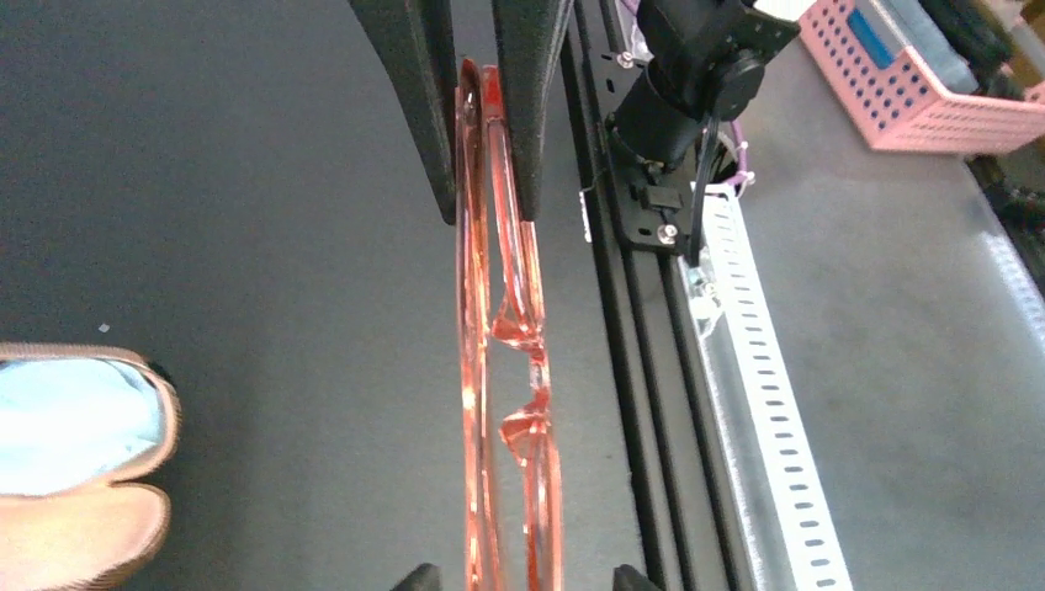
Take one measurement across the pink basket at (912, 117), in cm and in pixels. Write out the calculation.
True size ≈ 27.6 cm
Opposite edges: (810, 51), (1023, 144)
Size in the image = √((1023 − 810)² + (144 − 51)²) = 232 px
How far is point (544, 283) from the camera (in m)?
0.350
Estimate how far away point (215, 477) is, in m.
0.241
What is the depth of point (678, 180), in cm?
41.7
